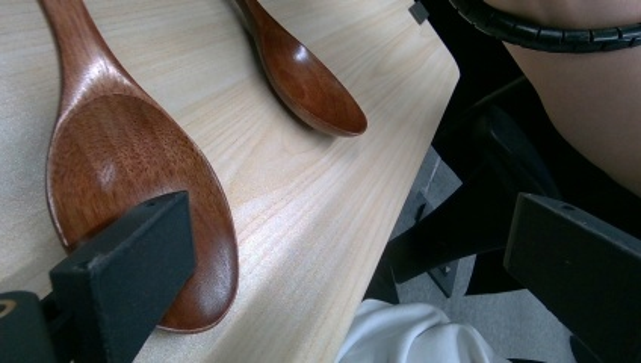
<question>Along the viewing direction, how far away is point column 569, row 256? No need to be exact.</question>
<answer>77 mm.</answer>
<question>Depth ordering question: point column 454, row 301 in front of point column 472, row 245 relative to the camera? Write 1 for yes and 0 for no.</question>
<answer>0</answer>
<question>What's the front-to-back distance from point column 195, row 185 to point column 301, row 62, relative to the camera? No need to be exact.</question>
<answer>62 mm.</answer>
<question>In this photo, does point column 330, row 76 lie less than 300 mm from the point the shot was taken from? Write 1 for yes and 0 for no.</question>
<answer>1</answer>
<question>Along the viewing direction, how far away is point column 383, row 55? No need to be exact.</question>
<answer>257 mm.</answer>
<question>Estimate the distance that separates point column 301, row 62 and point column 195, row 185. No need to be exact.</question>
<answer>89 mm.</answer>
